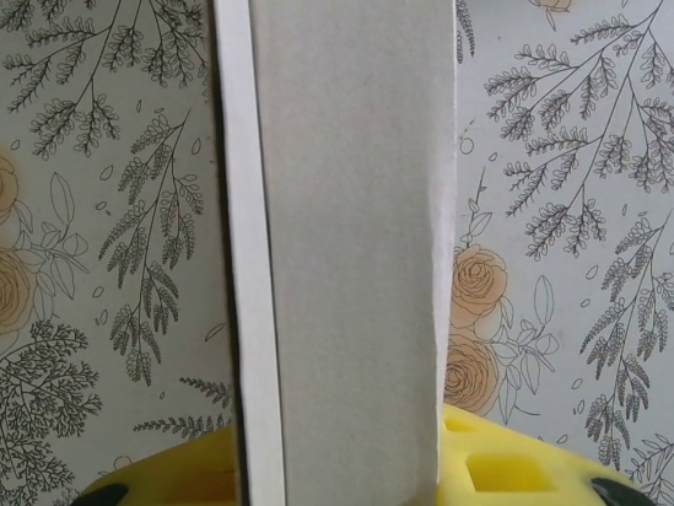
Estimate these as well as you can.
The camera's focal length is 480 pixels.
How far are point <96, 388> and the box at <345, 241> from each other? In centimeters, please.
18.0 cm
Taking depth into account, what's the distance between point <522, 398> and point <408, 404>? In centimeters, please.
16.2 cm
Depth reading at the box at <345, 241>? In centimeters, please.
5.6 cm
Is point <125, 241> or point <408, 404> the nearer one?
Point <408, 404>
